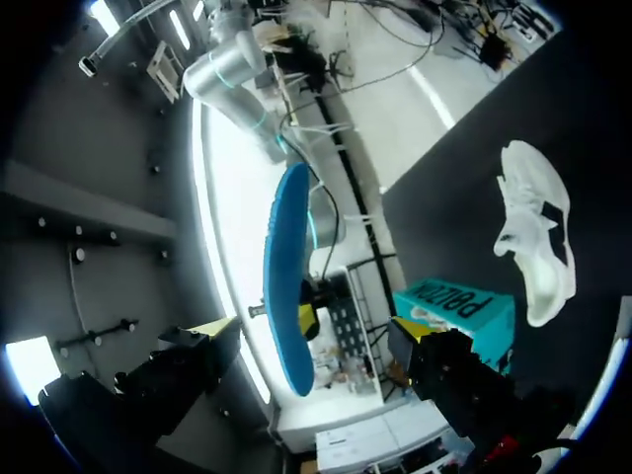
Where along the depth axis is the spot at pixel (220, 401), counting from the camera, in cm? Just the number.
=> 244
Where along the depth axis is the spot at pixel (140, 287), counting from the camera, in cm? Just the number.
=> 187
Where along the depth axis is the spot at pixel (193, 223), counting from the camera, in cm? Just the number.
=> 280
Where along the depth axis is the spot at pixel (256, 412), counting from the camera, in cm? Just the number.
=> 259
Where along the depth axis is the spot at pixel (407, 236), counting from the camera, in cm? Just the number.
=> 77
